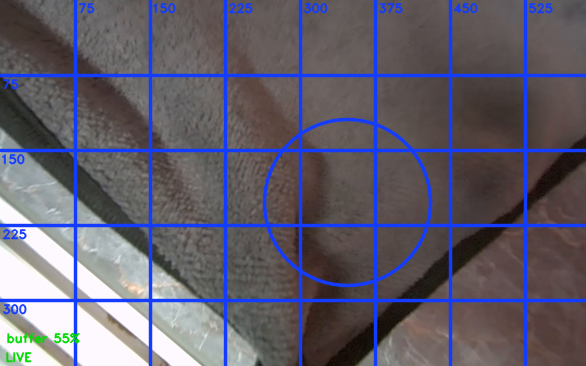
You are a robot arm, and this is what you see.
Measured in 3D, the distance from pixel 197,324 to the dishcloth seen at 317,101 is 107 millimeters.
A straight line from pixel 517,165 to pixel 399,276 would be 61 millimeters long.
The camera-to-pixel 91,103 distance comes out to 117 millimeters.
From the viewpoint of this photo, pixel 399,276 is 126 millimeters away.
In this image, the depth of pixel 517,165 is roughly 121 millimeters.
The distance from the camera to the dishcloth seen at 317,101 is 119 millimeters.
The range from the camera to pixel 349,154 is 122 millimeters.
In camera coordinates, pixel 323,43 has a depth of 117 millimeters.
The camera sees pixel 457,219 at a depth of 124 millimeters.
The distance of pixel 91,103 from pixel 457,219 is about 156 millimeters.
